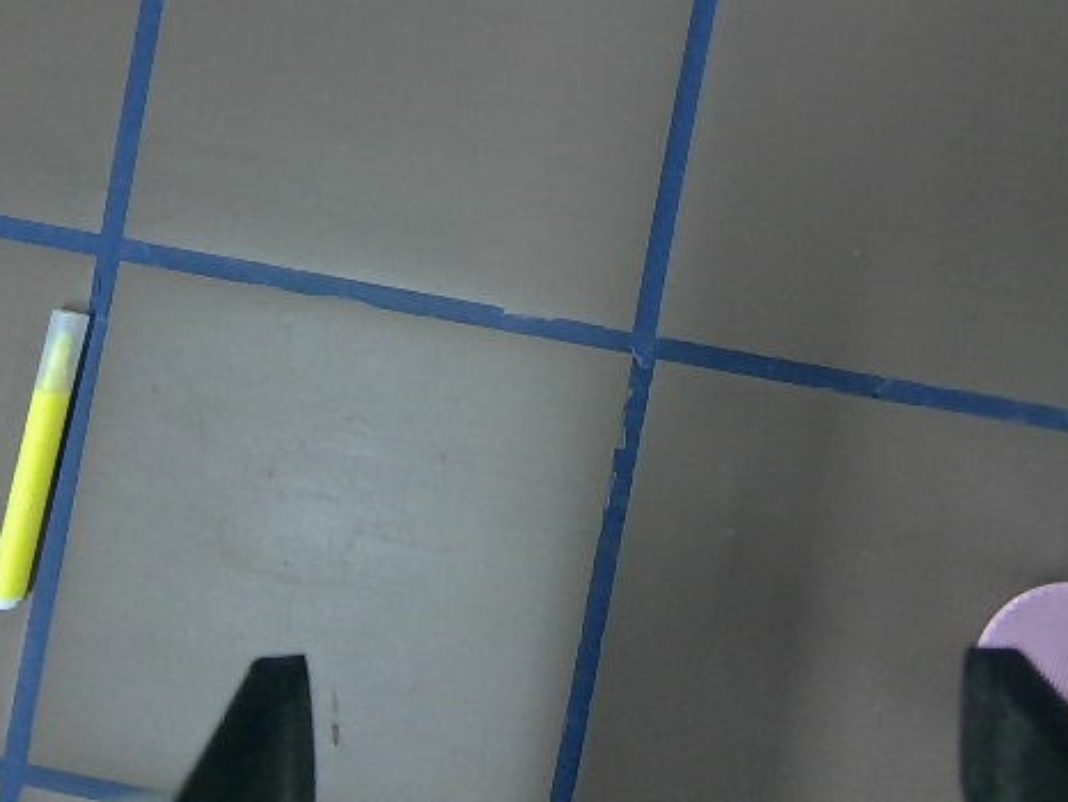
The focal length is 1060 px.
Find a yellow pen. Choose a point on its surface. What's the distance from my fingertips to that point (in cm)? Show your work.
Where the fingertips would meet: pixel (629, 674), depth ≈ 16.0 cm
Yellow pen: pixel (37, 461), depth ≈ 46.1 cm
Ahead = object depth − fingertip depth = 46.1 − 16.0 = 30.1 cm
Right of the fingertips ≈ -23.4 cm
Down from the fingertips ≈ 1.6 cm
Total distance = √(ahead² + right² + down²) = √(30.1² + (-23.4)² + 1.6²) = 38.2 cm
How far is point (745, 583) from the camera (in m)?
0.464
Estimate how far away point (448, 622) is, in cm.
46.8
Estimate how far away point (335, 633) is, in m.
0.469
